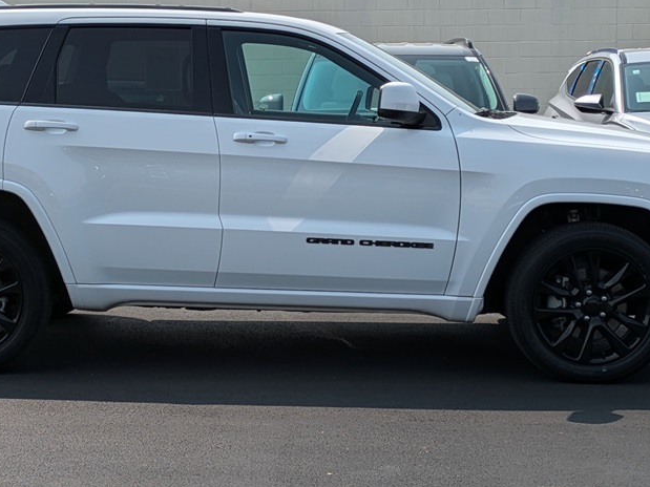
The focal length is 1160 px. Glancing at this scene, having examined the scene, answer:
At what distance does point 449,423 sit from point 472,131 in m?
1.53

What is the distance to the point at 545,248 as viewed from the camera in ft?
19.8

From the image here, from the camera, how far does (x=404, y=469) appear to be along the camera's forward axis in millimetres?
4851

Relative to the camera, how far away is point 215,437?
5.25 meters

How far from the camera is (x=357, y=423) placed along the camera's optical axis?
549 centimetres

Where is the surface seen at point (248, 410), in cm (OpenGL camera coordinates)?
(-37, -81, -567)

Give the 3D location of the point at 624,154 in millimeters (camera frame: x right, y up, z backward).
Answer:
(1544, 459, -6015)

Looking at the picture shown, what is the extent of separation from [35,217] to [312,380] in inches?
67.2

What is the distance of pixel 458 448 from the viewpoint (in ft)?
16.9

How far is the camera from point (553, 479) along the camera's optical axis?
15.7 feet

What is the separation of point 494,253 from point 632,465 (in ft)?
4.70

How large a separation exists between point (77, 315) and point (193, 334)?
98cm

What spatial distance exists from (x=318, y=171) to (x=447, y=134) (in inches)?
27.4

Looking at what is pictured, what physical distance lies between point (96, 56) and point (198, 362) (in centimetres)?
182

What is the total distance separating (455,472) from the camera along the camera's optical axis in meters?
4.83

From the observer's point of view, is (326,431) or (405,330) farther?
(405,330)

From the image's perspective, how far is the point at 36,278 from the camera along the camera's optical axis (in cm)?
607

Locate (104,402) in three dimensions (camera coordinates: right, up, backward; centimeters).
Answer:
(-110, -79, -579)

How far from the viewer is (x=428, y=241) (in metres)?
5.97

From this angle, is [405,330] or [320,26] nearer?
[320,26]
